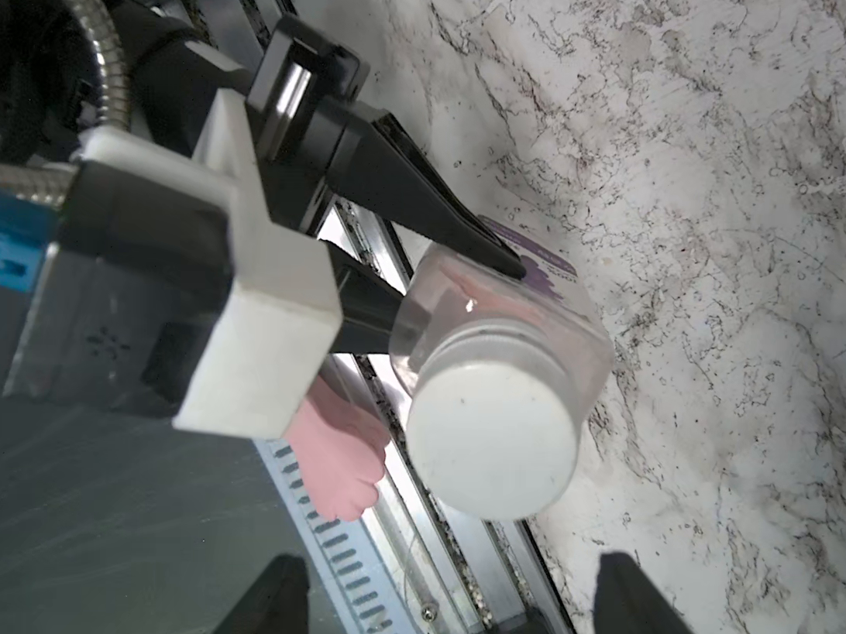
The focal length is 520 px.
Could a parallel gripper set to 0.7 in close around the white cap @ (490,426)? No.
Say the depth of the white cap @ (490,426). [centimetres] It's 12.3 cm away.
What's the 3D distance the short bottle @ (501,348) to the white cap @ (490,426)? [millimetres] That's roughly 17 mm.
